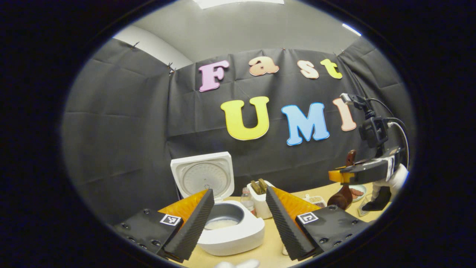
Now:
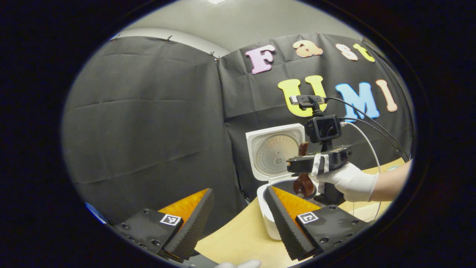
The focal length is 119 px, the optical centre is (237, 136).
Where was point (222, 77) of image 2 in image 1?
[171, 93]
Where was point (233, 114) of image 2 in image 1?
[175, 133]
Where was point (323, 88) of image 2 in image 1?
[267, 110]
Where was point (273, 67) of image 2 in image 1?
[221, 86]
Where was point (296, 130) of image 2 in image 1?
[222, 159]
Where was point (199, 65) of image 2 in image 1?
[150, 78]
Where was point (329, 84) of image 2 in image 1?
[275, 105]
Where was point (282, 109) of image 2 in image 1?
[221, 132]
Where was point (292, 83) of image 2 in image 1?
[236, 104]
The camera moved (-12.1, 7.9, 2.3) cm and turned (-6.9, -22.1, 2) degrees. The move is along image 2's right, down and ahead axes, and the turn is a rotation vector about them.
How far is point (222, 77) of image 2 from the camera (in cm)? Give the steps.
Same point in image 1: (171, 93)
Lens distortion: too large to triangulate
Depth ≈ 106.9 cm
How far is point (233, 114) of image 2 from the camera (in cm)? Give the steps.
Same point in image 1: (175, 133)
Lens distortion: too large to triangulate
Depth ≈ 102.1 cm
